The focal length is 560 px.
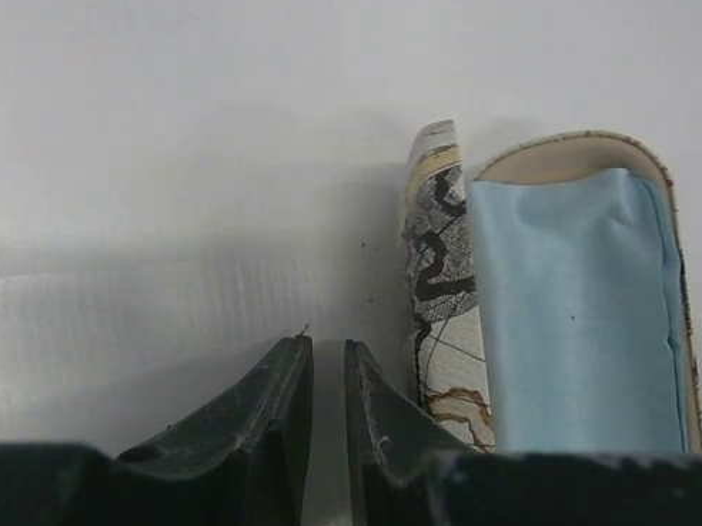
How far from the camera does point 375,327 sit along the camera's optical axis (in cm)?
16.5

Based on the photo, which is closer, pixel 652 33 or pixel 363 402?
pixel 363 402

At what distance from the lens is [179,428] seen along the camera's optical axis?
0.275ft

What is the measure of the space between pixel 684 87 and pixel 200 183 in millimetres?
213

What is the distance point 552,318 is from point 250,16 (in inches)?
4.84

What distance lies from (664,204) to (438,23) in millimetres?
91

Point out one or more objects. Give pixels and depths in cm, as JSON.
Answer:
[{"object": "light blue cloth", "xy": [572, 311], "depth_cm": 16.5}]

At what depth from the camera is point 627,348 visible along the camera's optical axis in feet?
0.53

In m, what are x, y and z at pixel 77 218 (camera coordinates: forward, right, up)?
(0.133, -0.066, 0.011)

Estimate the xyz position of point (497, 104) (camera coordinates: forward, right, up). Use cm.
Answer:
(19.6, 5.0, 5.5)

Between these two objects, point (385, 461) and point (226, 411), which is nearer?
point (385, 461)

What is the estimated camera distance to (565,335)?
0.16 m

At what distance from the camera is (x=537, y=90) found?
20.5 cm

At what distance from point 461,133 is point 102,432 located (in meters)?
0.14

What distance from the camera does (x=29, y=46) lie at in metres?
0.13

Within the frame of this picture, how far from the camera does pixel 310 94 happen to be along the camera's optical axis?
164mm

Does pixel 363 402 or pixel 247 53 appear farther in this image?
pixel 247 53

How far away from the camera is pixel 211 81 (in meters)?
0.15
